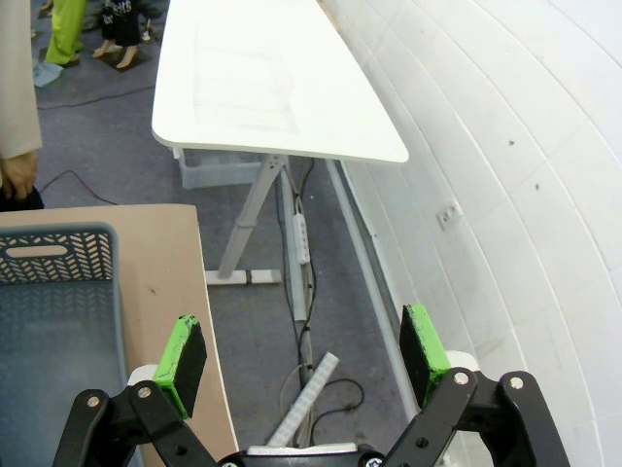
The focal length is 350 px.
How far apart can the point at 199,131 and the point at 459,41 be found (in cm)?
110.7

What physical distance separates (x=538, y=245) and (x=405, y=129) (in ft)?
2.645

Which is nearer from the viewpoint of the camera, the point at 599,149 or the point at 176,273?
the point at 176,273

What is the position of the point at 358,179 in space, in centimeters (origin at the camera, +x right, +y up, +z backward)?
(23.2, 32.6, -188.0)

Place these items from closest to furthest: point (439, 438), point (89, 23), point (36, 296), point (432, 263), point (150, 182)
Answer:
point (439, 438), point (36, 296), point (432, 263), point (150, 182), point (89, 23)

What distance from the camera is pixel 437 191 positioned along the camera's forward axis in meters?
1.321

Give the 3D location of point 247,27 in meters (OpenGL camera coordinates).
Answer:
(-0.183, 0.571, -0.820)

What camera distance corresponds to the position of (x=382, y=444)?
140.3 centimetres

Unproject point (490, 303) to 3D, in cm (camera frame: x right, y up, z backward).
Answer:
(59.6, -21.5, -109.0)

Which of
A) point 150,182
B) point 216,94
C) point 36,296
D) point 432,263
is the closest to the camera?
point 36,296

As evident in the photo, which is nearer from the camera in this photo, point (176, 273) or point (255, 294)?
point (176, 273)

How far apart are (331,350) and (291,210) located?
77.2cm

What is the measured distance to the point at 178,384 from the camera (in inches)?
3.99

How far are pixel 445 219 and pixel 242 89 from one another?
3.077ft

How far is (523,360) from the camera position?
94.5cm

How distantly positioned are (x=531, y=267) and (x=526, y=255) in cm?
4.0

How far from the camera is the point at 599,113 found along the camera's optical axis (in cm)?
68.0

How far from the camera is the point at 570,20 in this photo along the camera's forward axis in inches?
27.21

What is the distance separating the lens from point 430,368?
0.322ft

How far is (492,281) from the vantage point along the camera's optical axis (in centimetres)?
108.3

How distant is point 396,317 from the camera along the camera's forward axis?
5.550 ft

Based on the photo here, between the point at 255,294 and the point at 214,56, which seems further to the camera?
the point at 255,294

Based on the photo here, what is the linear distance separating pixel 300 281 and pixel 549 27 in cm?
151.1
